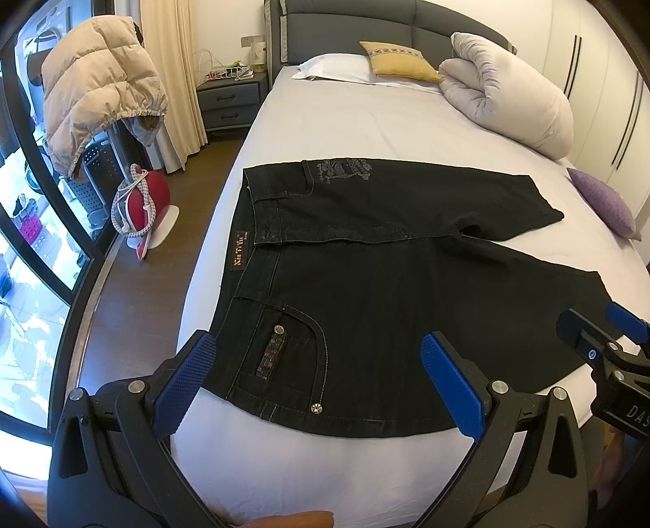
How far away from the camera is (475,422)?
0.191ft

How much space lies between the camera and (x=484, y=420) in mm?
54

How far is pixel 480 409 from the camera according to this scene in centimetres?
5.8

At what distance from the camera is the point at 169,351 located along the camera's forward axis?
2.966ft

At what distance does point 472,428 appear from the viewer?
0.059 metres

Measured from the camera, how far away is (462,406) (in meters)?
0.070
